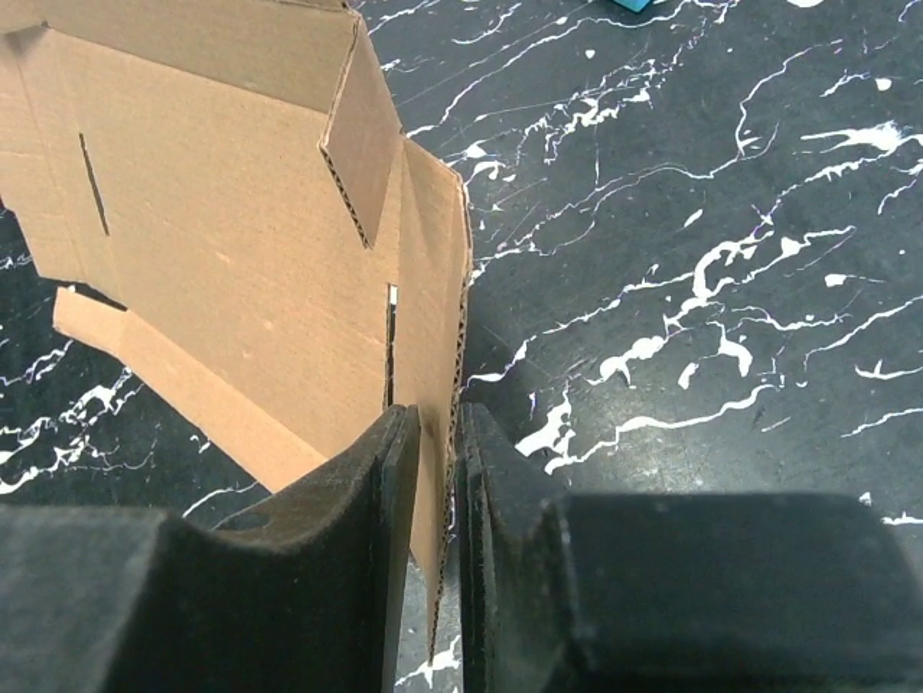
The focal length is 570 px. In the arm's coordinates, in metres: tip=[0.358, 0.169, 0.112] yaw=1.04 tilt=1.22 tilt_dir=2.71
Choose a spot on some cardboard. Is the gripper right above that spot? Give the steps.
Cardboard: pixel (209, 165)
Going straight down, the gripper lands at: (431, 415)
Offset right in the image ~ -0.080 m
Offset up in the image ~ 0.092 m
Image right, in the arm's axes = (cos(yaw), sin(yaw)) = (cos(1.04), sin(1.04)) = (0.506, 0.862)
Image up, in the arm's axes = (-sin(yaw), cos(yaw)) = (-0.862, 0.506)
Move = offset right * image right + offset up * image up = -0.080 * (0.506, 0.862) + 0.092 * (-0.862, 0.506) = (-0.120, -0.022) m
New position = tip + move = (0.358, 0.169) + (-0.120, -0.022) = (0.238, 0.147) m
Length of the move = sqrt((-0.120)**2 + (-0.022)**2) = 0.122 m
Lined up (within 0.02 m)? 0.122 >= 0.02, so no
